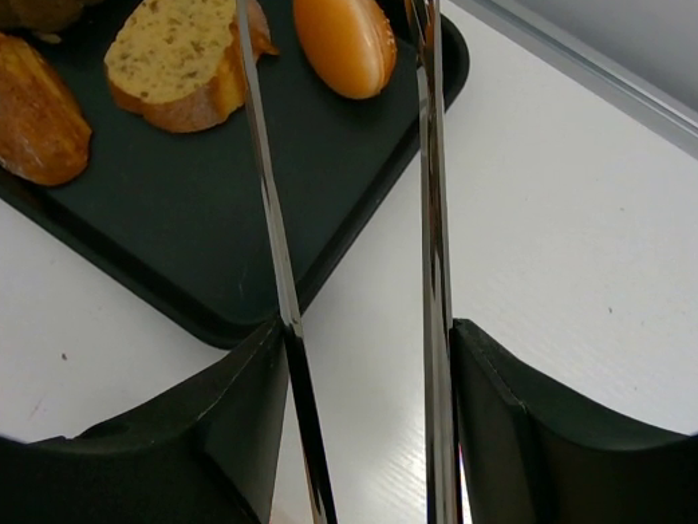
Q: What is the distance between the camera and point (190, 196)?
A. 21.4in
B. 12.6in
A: B.
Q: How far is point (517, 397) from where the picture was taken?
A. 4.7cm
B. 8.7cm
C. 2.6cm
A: B.
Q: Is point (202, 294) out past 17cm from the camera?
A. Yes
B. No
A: A.
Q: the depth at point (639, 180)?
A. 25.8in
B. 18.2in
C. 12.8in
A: C.
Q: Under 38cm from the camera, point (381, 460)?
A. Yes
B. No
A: A.
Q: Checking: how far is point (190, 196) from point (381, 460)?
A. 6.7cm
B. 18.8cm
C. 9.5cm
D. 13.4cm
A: B.
